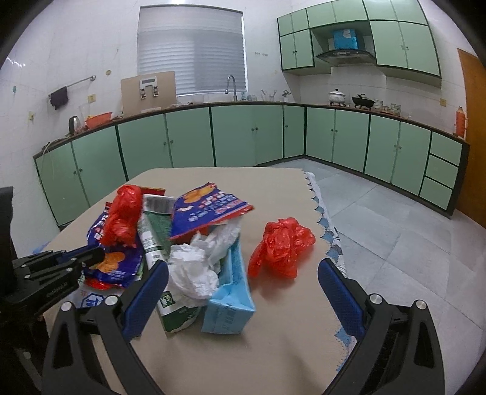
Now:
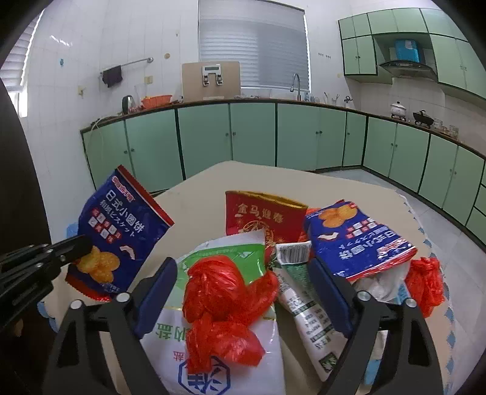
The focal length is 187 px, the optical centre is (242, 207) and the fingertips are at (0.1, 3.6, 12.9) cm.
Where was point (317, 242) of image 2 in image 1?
[174, 213]
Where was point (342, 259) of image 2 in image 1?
[189, 222]
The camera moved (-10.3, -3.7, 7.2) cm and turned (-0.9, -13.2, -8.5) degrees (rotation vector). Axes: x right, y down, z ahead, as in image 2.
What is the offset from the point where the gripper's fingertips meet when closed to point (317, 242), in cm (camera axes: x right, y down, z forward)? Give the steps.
Match in image 1: (174, 213)
Lens distortion: too large to triangulate
Depth by eye ≈ 16.7 cm
Right of the camera ≈ 7.1 cm
Down from the camera ≈ 3.3 cm
From the fingertips = (right, down, depth) − fingertips = (7.1, 3.3, 16.7) − (0.1, 3.6, 12.9) = (7.0, -0.3, 3.8) cm
Between the fingers? no
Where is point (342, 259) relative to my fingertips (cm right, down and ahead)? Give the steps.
Match in image 1: (189, 222)
Lens distortion: too large to triangulate
Depth by eye ≈ 13.8 cm
Right of the camera ≈ 8.5 cm
Down from the camera ≈ 4.5 cm
From the fingertips = (right, down, depth) − fingertips = (8.5, 4.5, 13.8) − (0.1, 3.6, 12.9) = (8.4, 0.9, 0.9) cm
Between the fingers? no
